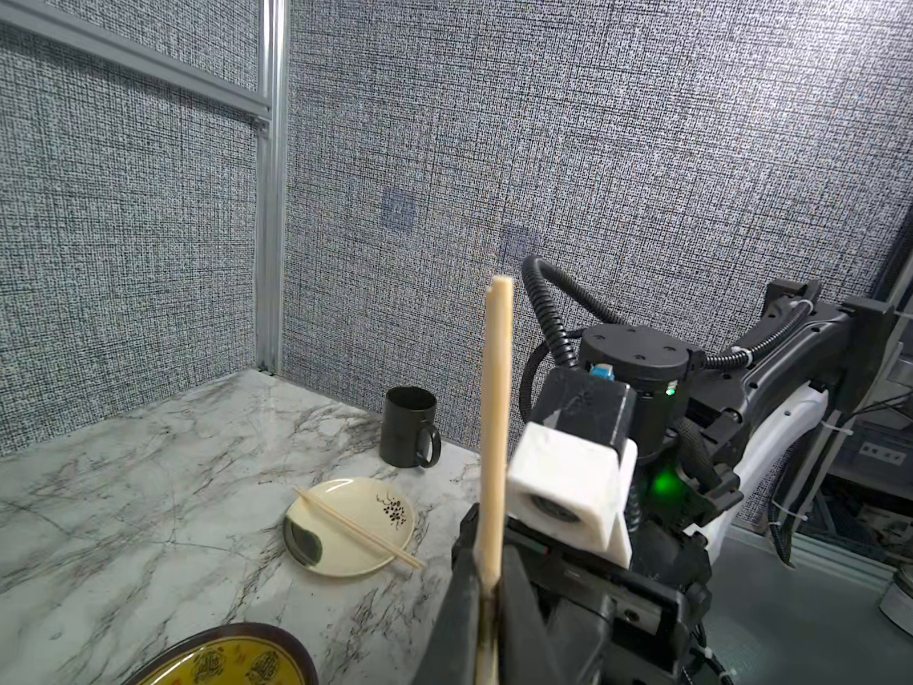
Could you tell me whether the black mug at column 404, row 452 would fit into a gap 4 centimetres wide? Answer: no
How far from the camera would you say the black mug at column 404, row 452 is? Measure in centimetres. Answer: Looks like 58.0 centimetres.
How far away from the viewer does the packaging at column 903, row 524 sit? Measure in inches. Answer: The packaging at column 903, row 524 sits about 60.5 inches away.
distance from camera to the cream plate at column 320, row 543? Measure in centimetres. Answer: It's about 43.0 centimetres away.
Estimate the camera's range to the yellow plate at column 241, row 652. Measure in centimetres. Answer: About 31.6 centimetres.
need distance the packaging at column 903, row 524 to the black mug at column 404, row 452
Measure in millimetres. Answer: ~2116 millimetres
